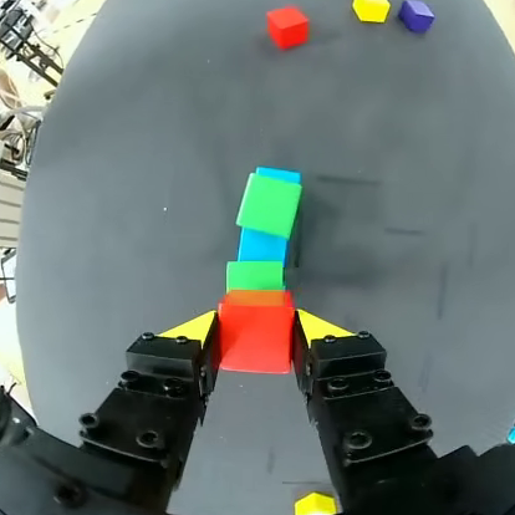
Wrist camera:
1. Which way does the yellow cube at (372, 6) slide in the picture if it's pulled toward the green cube at (270, 203), left or right?
A. right
B. left
B. left
2. Treating the picture as a map oriented with south at the top, which is further south: the yellow cube at (372, 6) or the green cube at (270, 203)?
A. the yellow cube
B. the green cube
A. the yellow cube
3. Is it false that the yellow cube at (372, 6) sits left of the photo's centre?
A. yes
B. no
A. yes
4. Rotating the picture 90 degrees counterclockwise, which would sit farther right, the red cube at (286, 21) or the green cube at (270, 203)?
A. the green cube
B. the red cube
A. the green cube
5. If some code reports x(the green cube at (270, 203)) < x(the purple cube at (411, 15)) for this photo, which way across the image, right or left, does its x-axis run?
A. right
B. left
A. right
6. Reading the scene right to left like a line of text, which comes first, the red cube at (286, 21) or the purple cube at (411, 15)?
A. the red cube
B. the purple cube
B. the purple cube
